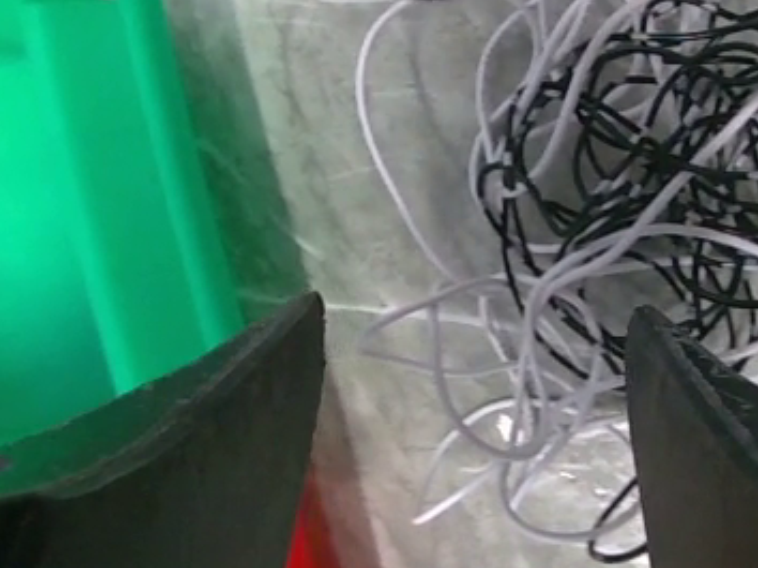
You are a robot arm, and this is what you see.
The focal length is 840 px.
- the green plastic bin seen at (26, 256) ahead of fingertips along the gripper's axis: 5.6 centimetres.
